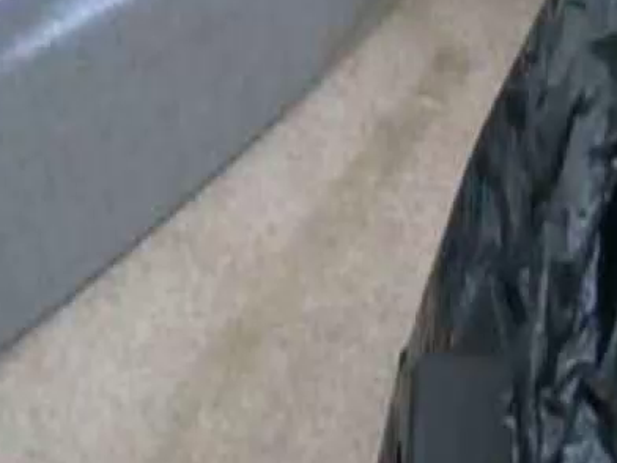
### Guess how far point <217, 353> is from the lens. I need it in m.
Maybe 0.620 meters.

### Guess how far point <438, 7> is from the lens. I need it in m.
Maybe 0.904 meters.

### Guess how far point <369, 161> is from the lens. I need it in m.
Maybe 0.750 meters.

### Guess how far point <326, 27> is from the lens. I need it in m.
Maybe 0.791 meters.

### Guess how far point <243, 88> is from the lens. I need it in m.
Maybe 0.723 meters.

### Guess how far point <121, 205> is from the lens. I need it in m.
Maybe 0.660 meters.

